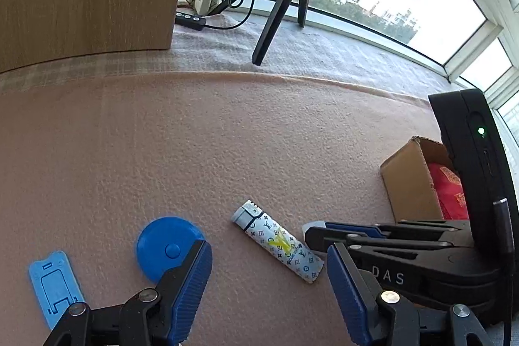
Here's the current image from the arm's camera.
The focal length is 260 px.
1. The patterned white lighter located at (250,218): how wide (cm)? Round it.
2 centimetres.
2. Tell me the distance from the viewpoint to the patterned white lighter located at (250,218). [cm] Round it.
19 centimetres.
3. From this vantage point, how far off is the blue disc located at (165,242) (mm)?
157 millimetres.
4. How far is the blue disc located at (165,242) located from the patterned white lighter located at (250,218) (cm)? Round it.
7 centimetres.
